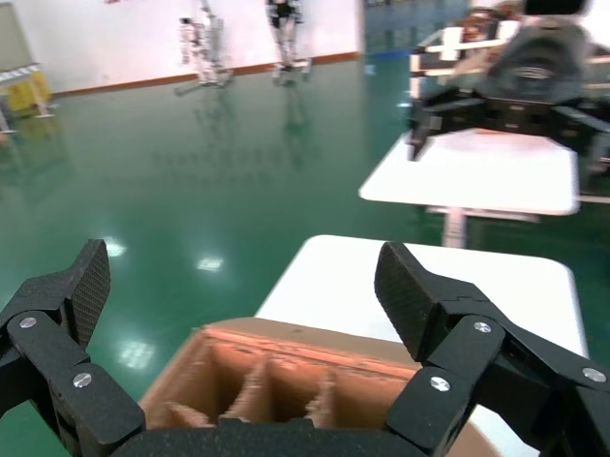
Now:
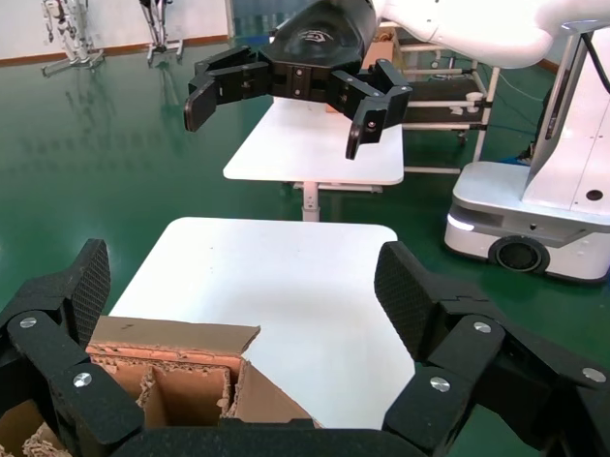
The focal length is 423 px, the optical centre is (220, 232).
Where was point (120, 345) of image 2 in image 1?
[299, 345]
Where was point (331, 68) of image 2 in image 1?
[553, 104]
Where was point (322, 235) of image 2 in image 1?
[474, 263]
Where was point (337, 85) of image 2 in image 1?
[560, 120]
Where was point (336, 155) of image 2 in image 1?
[488, 179]
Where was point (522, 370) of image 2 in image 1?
on the gripper
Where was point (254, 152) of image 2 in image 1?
[393, 173]
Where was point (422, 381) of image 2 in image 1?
on the gripper
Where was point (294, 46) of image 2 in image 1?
[507, 83]
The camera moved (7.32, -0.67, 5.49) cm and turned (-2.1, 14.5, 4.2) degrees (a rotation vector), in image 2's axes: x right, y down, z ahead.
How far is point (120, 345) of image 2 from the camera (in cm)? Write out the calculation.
Match in image 1: (299, 345)
Lens distortion: small
Corrected for the turn = (299, 345) rotated by (2.1, -14.5, -4.2) degrees = (198, 325)
Shift in x = 198 - 120 = 78 px
Pixels from centre = 198 - 220 = -22 px
Depth = (focal length * move right - pixels from centre * move ahead) / shift = (423 * 7.32 - (-22) * 5.49) / 78 = (3096.36 - (-120.78)) / 78 = 3217.14 / 78 = 41.2 cm
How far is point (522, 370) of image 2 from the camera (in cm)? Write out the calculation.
Match in image 1: it moves with the camera, so can't triangulate
Estimated depth: about 9.8 cm
